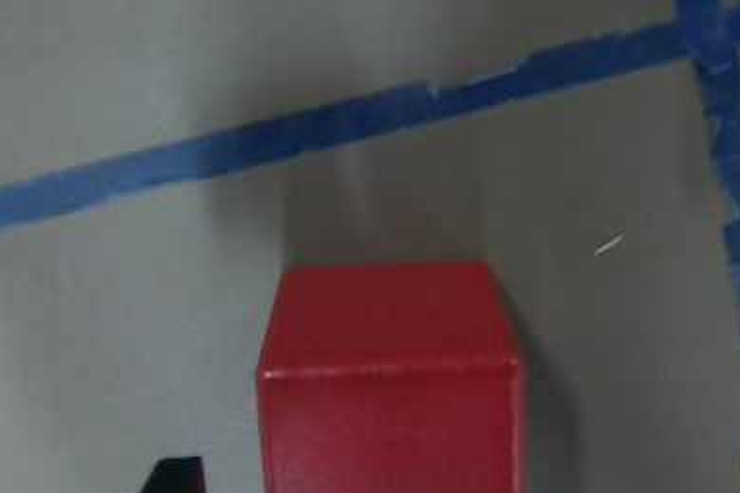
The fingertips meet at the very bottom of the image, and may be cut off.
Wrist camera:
how far left right up down to get on the red block
(in m) Tell me briefly.
That's 0.015 metres left and 0.017 metres up.
Find the distance between the red block and the camera. (in m) Tell me briefly.
Depth: 0.161 metres.
